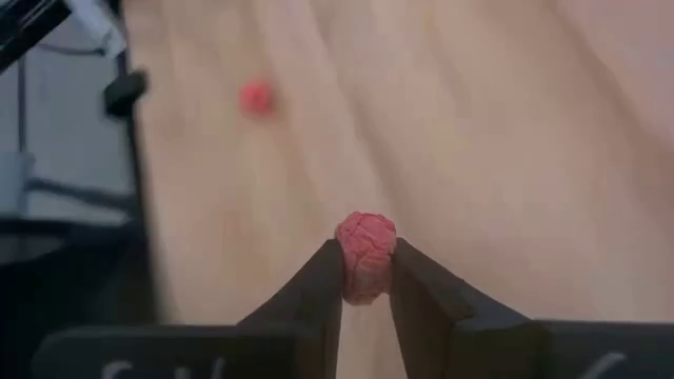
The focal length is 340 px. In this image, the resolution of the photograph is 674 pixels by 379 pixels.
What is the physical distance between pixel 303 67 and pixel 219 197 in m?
0.120

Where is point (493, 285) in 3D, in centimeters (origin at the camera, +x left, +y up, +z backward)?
(-8.6, -5.1, -18.4)

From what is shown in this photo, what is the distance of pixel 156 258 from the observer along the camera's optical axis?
0.284m

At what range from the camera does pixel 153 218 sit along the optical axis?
0.966 feet

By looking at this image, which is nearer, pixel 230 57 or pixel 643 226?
pixel 643 226

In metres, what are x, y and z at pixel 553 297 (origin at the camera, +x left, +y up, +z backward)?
(-0.112, -0.054, -0.173)

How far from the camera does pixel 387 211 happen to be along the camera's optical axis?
21.5 cm

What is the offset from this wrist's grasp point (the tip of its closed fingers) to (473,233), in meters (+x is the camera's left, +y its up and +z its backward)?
(-0.068, -0.005, -0.084)

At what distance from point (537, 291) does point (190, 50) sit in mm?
335

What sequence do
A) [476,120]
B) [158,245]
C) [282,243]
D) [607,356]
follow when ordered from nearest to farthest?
[607,356] < [476,120] < [282,243] < [158,245]

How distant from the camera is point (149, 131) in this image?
0.319 meters

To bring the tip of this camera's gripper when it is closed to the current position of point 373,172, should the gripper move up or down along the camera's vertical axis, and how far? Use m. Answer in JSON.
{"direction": "up", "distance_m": 0.031}

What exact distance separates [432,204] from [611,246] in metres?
0.089

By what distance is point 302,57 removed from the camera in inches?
10.45

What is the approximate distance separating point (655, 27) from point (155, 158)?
359 mm

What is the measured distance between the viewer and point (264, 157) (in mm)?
260

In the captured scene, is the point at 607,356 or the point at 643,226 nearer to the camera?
the point at 607,356

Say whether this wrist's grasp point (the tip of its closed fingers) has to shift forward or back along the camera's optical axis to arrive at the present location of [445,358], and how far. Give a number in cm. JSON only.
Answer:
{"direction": "back", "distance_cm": 4.6}

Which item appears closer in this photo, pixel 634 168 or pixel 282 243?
pixel 634 168

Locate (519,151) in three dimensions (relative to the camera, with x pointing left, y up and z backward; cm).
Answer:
(-10.5, 2.3, -19.2)

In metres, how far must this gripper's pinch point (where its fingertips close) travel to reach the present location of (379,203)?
0.111

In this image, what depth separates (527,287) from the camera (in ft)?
0.585

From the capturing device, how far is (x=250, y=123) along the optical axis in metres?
0.273

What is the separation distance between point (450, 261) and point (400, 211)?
0.135ft

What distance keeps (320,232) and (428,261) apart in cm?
14.6

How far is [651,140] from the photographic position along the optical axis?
0.557 ft

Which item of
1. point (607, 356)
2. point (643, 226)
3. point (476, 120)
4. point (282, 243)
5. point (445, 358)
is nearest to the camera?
point (607, 356)
